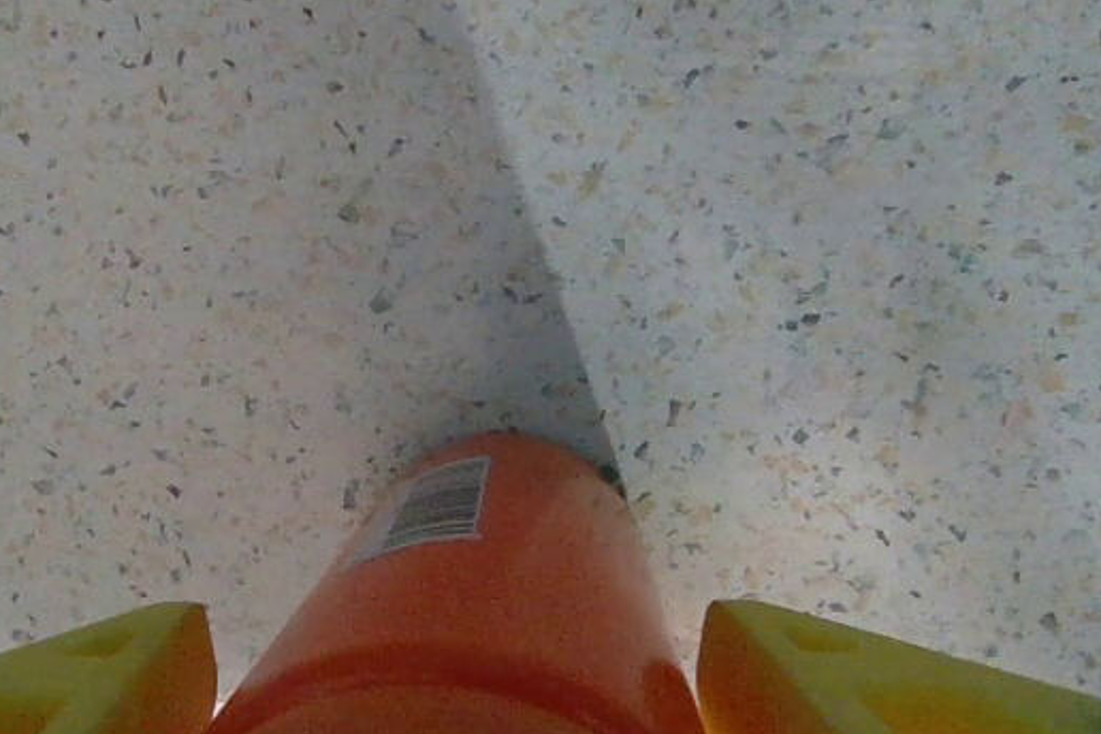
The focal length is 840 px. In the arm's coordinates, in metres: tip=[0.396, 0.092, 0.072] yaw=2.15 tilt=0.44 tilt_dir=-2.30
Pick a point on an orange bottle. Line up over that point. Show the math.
Orange bottle: at (474, 677)
Spot straight below the gripper: (494, 511)
Offset right in the image ≈ 0.005 m, after correcting for the viewing angle (in raw pixels, the point is left of the landing spot)
Offset up in the image ≈ 0.010 m, after correcting for the viewing angle (in raw pixels, the point is below the landing spot)
Image right, in the arm's axes = (cos(yaw), sin(yaw)) = (cos(2.15), sin(2.15)) = (-0.547, 0.837)
Image up, in the arm's axes = (-sin(yaw), cos(yaw)) = (-0.837, -0.547)
Move = offset right × image right + offset up × image up = 0.005 × (-0.547, 0.837) + 0.010 × (-0.837, -0.547) = (-0.011, -0.001) m
Target = tip + move = (0.396, 0.092) + (-0.011, -0.001) = (0.385, 0.091) m
Length of the move = √((-0.011)² + (-0.001)²) = 0.011 m
Lined up before moving (within 0.02 m)? 0.011 < 0.02, so yes
